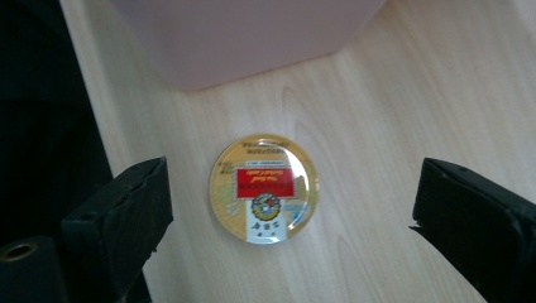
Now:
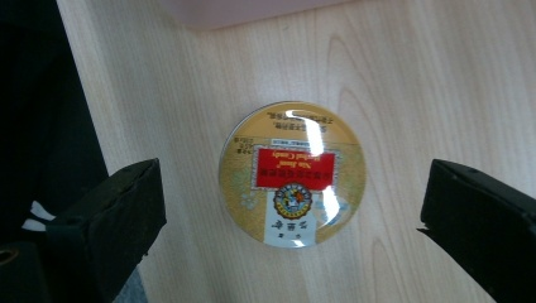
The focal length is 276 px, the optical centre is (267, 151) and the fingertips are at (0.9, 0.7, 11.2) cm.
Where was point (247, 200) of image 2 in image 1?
[231, 208]
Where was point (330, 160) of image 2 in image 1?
[290, 173]
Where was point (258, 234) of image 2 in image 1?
[242, 234]
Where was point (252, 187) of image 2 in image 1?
[234, 198]
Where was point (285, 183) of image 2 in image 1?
[258, 193]
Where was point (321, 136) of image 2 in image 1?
[282, 156]
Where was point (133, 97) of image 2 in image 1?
[140, 143]
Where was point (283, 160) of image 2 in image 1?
[255, 176]
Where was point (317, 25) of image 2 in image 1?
[273, 81]
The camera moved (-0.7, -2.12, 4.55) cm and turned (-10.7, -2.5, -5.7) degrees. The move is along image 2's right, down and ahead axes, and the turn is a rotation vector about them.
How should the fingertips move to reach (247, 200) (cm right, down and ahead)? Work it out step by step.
In image 1: (231, 208)
Lens distortion: small
Corrected for the turn = (231, 208) rotated by (10.7, 2.5, 5.7) degrees = (241, 152)
Parallax in y = 152 - 200 = -48 px
Pixels from centre = 152 - 151 = 1 px
Depth = (focal length × move down - pixels from centre × move ahead) / parallax = (276 × (-2.12) - 1 × 4.55) / (-48) = (-585.12 - 4.55) / (-48) = -589.67 / (-48) = 12.3 cm
Right of the camera = (x - centre x) × depth / focal length = (247 - 267) × 12.3 / 276 = -0.9 cm
Down from the camera = (y - centre y) × depth / focal length = (200 - 151) × 12.3 / 276 = 2.2 cm
Offset = (right, down, depth) - fingertips = (-0.9, 2.2, 12.3) - (0.9, 0.7, 11.2) = (-1.8, 1.5, 1.1) cm
Would the fingertips close on that exact spot? maybe
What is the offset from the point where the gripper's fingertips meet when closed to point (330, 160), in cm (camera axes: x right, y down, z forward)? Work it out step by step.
In image 1: (290, 173)
Lens distortion: small
Corrected for the turn = (290, 173) rotated by (10.7, 2.5, 5.7) degrees = (303, 124)
Parallax in y = 124 - 160 = -36 px
Pixels from centre = 124 - 151 = -27 px
Depth = (focal length × move down - pixels from centre × move ahead) / parallax = (276 × (-2.12) - (-27) × 4.55) / (-36) = (-585.12 - (-122.85)) / (-36) = -462.27 / (-36) = 12.8 cm
Right of the camera = (x - centre x) × depth / focal length = (330 - 267) × 12.8 / 276 = 2.9 cm
Down from the camera = (y - centre y) × depth / focal length = (160 - 151) × 12.8 / 276 = 0.4 cm
Offset = (right, down, depth) - fingertips = (2.9, 0.4, 12.8) - (0.9, 0.7, 11.2) = (2.0, -0.3, 1.6) cm
Would the fingertips close on that exact spot? no
